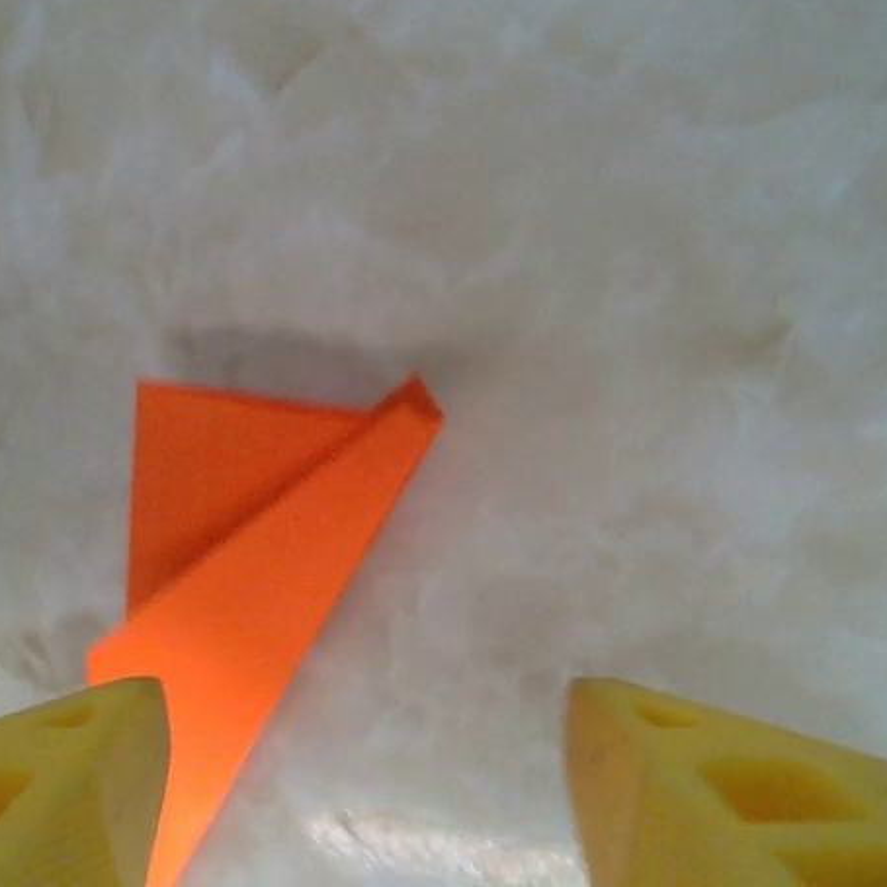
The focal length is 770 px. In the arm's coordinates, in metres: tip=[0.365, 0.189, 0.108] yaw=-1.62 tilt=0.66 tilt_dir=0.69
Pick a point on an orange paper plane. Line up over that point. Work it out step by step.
Orange paper plane: pixel (243, 585)
Going straight down, the gripper lands at: (558, 584)
Gap right in the picture ≈ -0.075 m
Gap up in the picture ≈ -0.003 m
Picture right, in the arm's axes = (cos(yaw), sin(yaw)) = (cos(-1.62), sin(-1.62)) = (-0.049, -0.999)
Picture up, in the arm's axes = (-sin(yaw), cos(yaw)) = (0.999, -0.049)
Move = gap right * picture right + gap up * picture up = -0.075 * (-0.049, -0.999) + (-0.003) * (0.999, -0.049) = (0.001, 0.075) m
Target = tip + move = (0.365, 0.189) + (0.001, 0.075) = (0.366, 0.264) m
Distance to move = sqrt(0.001^2 + 0.075^2) = 0.075 m
Lined up before the move (within 0.02 m)? 0.075 >= 0.02, so no
